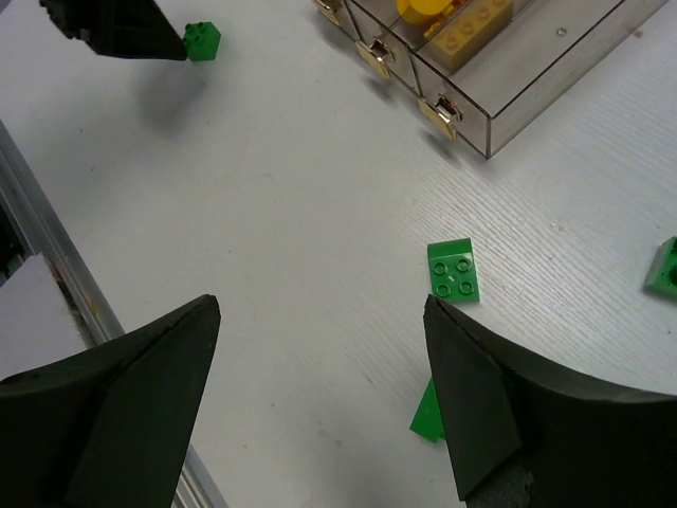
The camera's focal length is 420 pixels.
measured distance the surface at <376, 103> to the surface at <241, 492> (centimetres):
35
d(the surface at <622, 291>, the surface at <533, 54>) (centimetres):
20
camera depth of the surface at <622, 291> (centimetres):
27
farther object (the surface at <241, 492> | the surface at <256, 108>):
surface at <256, 108>
